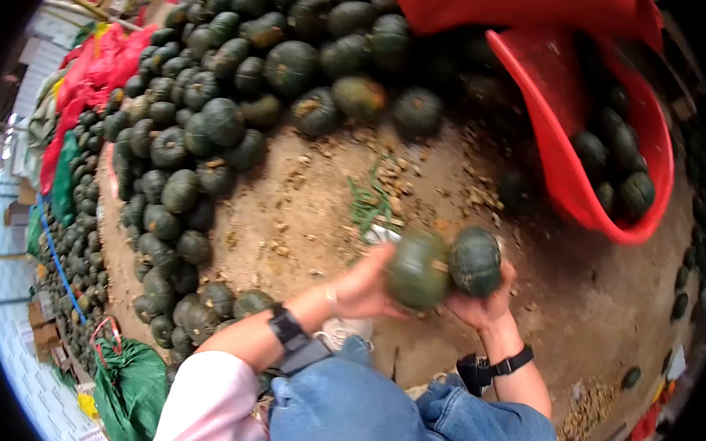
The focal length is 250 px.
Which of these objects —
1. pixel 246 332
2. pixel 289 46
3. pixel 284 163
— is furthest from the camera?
pixel 284 163

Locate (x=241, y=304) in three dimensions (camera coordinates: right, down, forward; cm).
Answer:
(-25.9, 19.7, 51.3)

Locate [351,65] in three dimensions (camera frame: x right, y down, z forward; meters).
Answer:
(-0.004, -0.290, 0.401)

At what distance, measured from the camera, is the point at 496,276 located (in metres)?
0.228

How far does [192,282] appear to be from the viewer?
22.85 inches

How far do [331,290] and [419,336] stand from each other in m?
0.305

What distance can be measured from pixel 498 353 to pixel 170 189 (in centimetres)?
70.9

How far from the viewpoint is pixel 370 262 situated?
12.12 inches

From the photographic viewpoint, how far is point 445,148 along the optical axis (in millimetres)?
488

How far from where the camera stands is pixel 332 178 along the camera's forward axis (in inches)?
21.13

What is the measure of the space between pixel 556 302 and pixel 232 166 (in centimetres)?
84.9

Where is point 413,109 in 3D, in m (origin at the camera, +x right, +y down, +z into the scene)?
(0.117, -0.214, 0.435)

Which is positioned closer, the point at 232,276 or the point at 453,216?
the point at 453,216

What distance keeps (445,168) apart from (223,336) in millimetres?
496

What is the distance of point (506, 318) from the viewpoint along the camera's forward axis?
277 millimetres

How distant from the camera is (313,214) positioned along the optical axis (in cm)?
54.6

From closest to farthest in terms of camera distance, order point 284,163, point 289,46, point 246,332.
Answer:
point 246,332 → point 289,46 → point 284,163

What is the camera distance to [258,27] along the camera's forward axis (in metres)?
0.394

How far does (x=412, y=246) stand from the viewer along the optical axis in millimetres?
299

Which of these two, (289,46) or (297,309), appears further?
(289,46)

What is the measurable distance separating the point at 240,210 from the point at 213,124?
0.233 metres

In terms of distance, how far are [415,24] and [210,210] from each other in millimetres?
623

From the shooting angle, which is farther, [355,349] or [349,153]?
[349,153]
